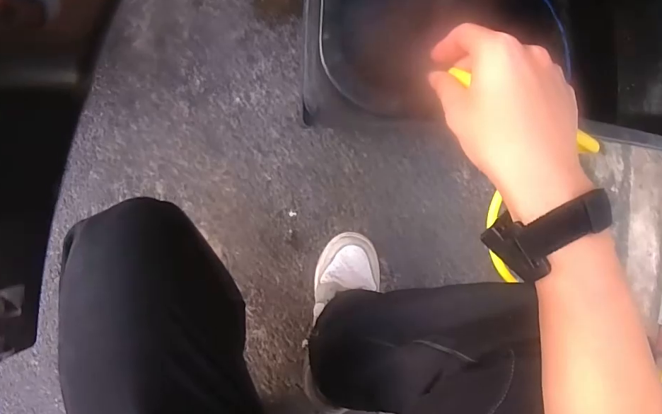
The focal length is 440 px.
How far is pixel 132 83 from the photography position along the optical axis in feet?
1.981

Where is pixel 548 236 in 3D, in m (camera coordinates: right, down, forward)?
(0.116, 0.013, 0.213)

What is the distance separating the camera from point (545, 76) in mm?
225

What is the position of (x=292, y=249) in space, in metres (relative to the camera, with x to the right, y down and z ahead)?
(-0.060, 0.064, 0.666)

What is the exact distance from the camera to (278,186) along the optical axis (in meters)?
0.662

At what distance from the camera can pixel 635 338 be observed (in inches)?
7.69

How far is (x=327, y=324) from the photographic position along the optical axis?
0.558 meters

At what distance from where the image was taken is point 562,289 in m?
0.212

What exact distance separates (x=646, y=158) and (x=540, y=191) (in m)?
0.963

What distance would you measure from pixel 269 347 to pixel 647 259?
3.066 ft

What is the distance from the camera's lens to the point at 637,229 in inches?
34.67

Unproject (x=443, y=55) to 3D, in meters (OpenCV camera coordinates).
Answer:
(0.075, -0.111, 0.292)

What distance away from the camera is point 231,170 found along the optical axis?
645mm

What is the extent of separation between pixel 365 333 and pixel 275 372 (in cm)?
23.4

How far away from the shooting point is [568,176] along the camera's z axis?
211mm
